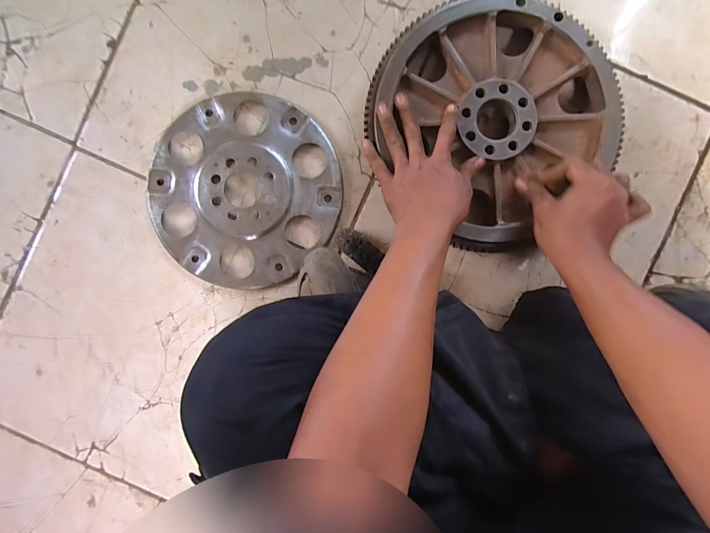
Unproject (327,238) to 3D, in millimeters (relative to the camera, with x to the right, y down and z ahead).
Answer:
(-38, -39, 448)

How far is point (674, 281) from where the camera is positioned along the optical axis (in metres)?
0.454

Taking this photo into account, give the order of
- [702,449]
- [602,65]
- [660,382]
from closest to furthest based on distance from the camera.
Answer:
[702,449]
[660,382]
[602,65]

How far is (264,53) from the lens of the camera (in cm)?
44.7

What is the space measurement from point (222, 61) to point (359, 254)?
0.328 m

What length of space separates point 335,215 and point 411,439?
0.991 ft

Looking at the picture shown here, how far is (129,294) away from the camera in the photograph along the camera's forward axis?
0.457m

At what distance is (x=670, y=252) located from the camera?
0.455 m

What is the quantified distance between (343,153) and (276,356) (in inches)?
11.93

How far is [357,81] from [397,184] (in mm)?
178

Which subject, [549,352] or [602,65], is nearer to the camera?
[549,352]

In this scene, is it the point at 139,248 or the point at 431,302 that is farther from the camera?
the point at 139,248

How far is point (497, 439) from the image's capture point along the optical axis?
32.3cm

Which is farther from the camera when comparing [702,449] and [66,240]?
[66,240]

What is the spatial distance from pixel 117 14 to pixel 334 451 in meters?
0.606

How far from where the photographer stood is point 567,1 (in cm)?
44.6

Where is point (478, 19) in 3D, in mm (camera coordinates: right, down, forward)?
(154, -308, 404)

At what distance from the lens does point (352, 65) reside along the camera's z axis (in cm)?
44.8

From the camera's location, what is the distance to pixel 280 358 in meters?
0.257

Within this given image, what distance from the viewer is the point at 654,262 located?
0.454 meters

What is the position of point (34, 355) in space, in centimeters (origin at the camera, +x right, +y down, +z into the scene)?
(-44.2, 12.3, 44.7)

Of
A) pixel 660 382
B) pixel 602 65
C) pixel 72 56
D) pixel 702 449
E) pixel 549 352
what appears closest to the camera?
pixel 702 449

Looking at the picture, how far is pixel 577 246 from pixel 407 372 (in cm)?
23.2
